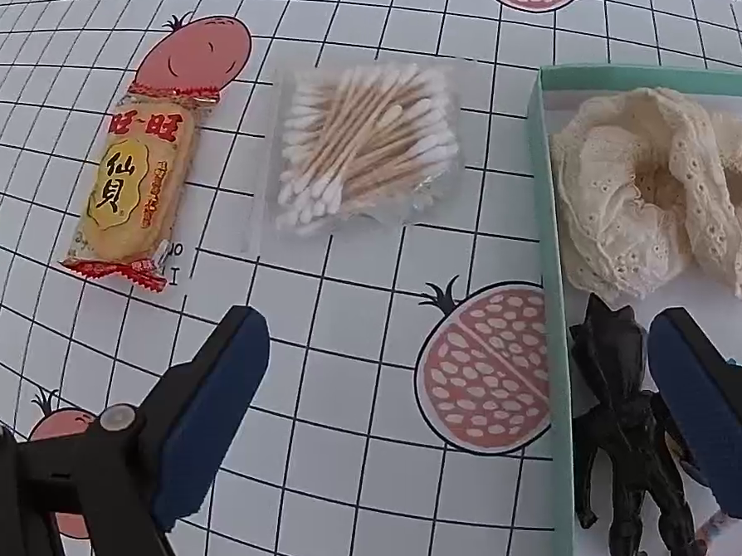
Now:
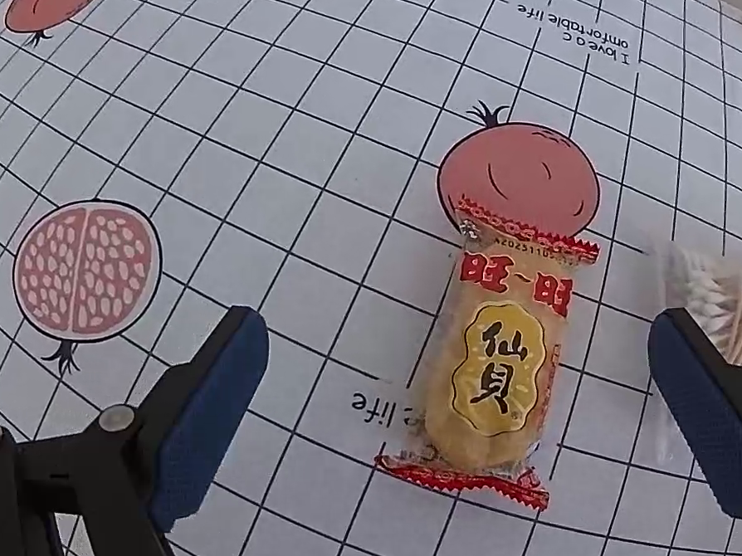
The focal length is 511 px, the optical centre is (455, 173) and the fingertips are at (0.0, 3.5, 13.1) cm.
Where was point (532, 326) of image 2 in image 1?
[140, 151]
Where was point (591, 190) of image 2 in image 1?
[244, 50]
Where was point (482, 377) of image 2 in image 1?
[104, 190]
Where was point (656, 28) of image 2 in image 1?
out of view
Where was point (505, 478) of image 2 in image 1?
[129, 266]
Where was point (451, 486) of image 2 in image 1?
[96, 273]
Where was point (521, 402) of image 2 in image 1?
[126, 203]
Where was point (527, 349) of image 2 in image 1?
[134, 167]
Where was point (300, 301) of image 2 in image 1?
[54, 182]
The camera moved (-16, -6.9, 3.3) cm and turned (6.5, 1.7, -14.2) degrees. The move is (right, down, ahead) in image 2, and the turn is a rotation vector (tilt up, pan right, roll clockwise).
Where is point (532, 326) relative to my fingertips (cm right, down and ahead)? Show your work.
Match in image 1: (140, 151)
Lens distortion: too large to triangulate
Estimated depth ≈ 15.3 cm
Right of the camera ≈ 2.4 cm
Down from the camera ≈ 4.8 cm
Offset = (right, down, depth) - fingertips = (2.4, 4.8, 15.3) - (0.0, 3.5, 13.1) = (2.4, 1.3, 2.2) cm
Between the fingers? no
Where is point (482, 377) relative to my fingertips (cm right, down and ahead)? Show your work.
Match in image 1: (104, 190)
Lens distortion: too large to triangulate
Estimated depth ≈ 14.0 cm
Right of the camera ≈ 0.8 cm
Down from the camera ≈ 5.9 cm
Offset = (right, down, depth) - fingertips = (0.8, 5.9, 14.0) - (0.0, 3.5, 13.1) = (0.8, 2.4, 0.9) cm
Between the fingers? no
